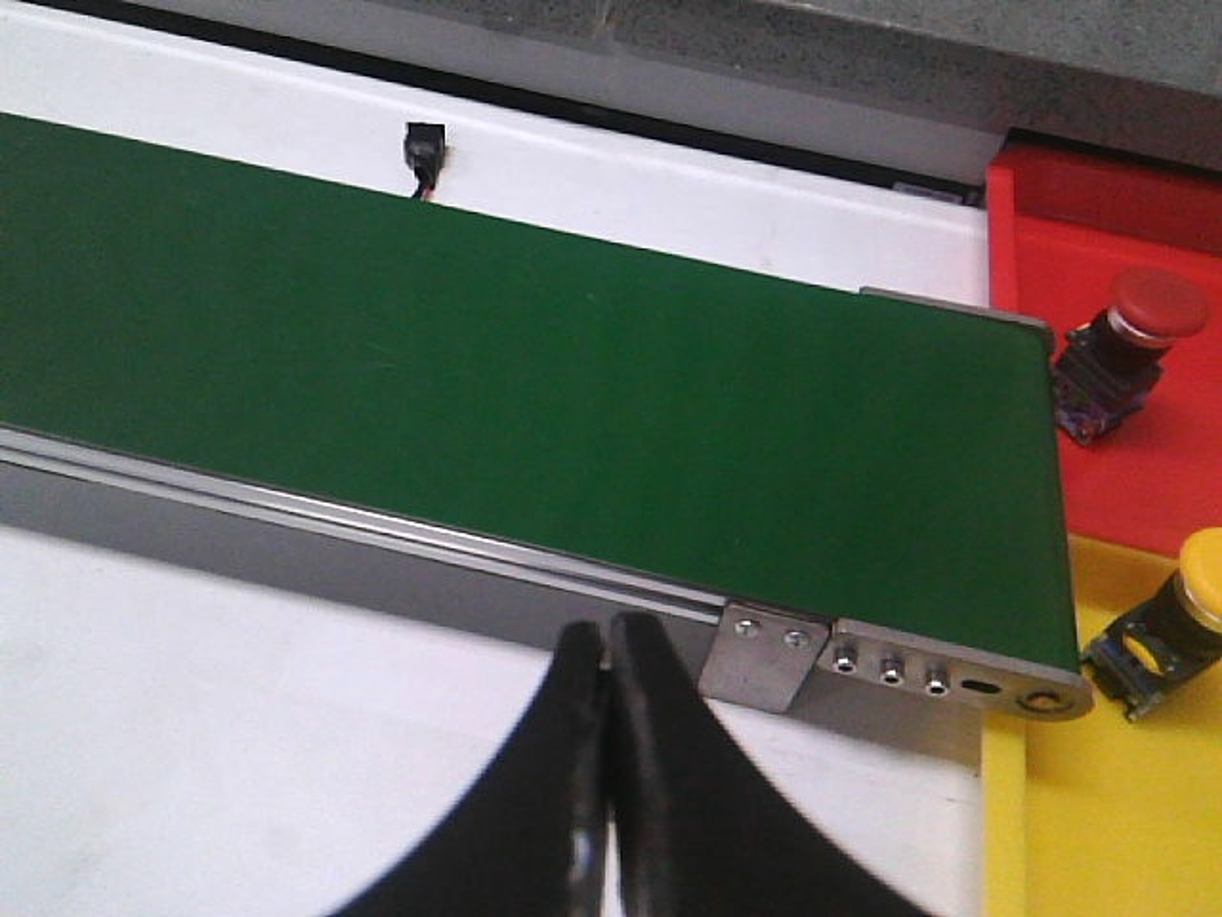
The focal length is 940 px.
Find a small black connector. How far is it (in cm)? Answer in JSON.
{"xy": [426, 138], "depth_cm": 50.8}
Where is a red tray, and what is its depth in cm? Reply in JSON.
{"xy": [1075, 218], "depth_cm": 52.2}
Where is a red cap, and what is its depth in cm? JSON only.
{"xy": [1156, 300], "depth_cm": 38.1}
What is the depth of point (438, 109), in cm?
54.8
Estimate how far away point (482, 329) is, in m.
0.351
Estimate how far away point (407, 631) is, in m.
0.350
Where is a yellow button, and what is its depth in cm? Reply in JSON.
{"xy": [1203, 549], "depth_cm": 31.0}
